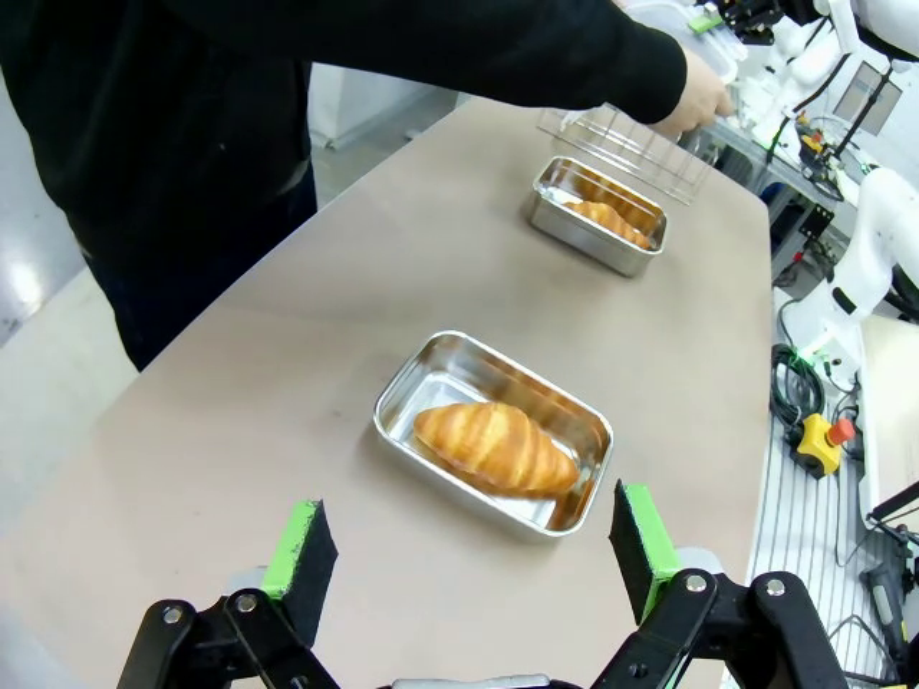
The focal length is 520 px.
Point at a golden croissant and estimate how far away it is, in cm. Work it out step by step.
Pixel: (490, 441)
Edge pixels: (450, 406), (545, 495)
Apparent size = √((545 − 450)² + (495 − 406)²) = 130 px
True size ≈ 11.3 cm
Depth = focal length × true size ÷ apparent size = 520 × 11.3 ÷ 130 = 45.2 cm
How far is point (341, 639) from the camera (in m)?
0.337
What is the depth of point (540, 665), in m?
0.356
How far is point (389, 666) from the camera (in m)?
0.332
